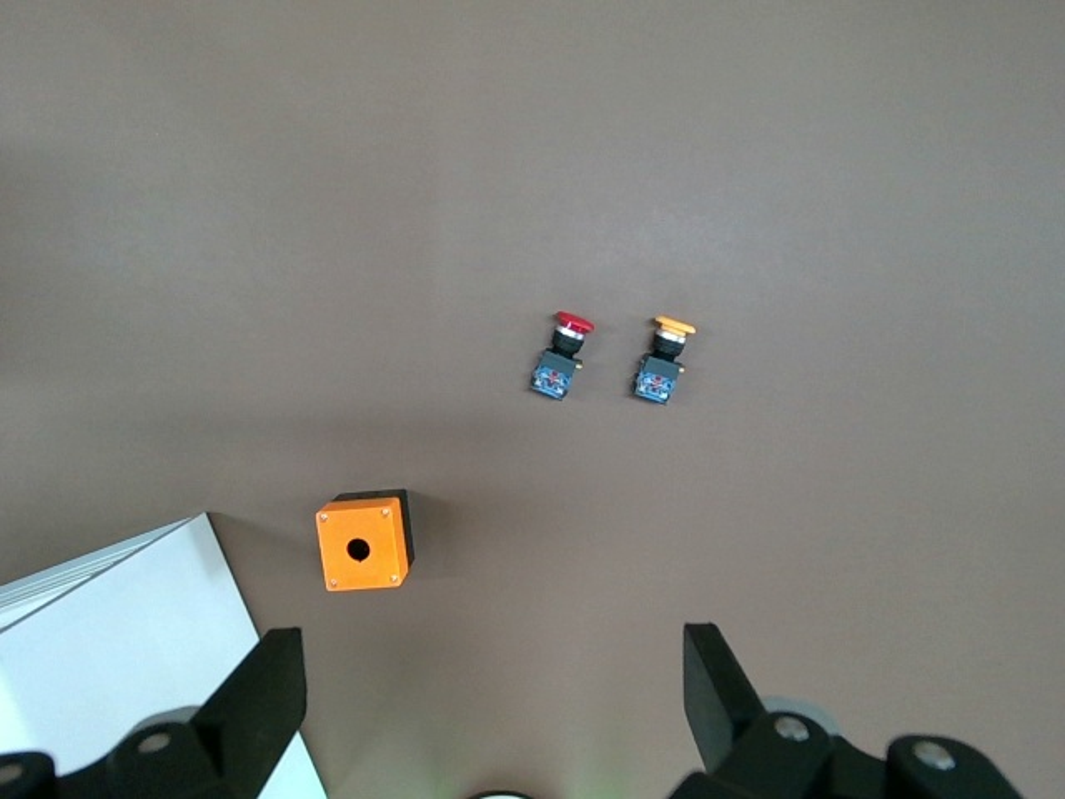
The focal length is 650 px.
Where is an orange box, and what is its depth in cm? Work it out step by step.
Position in the image: (363, 528)
Opposite edges: (361, 494), (369, 588)
Span in pixels = sqrt((369 - 361)^2 + (588 - 494)^2) = 94 px
Real span ≈ 8.8 cm
Distance from the camera = focal length * real span / span in pixels = 650 * 8.8 / 94 = 60.9 cm
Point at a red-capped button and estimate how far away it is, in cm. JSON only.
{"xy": [571, 320], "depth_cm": 59.5}
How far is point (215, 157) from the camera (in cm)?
61.0
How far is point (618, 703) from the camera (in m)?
0.68
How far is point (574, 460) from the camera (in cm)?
64.0
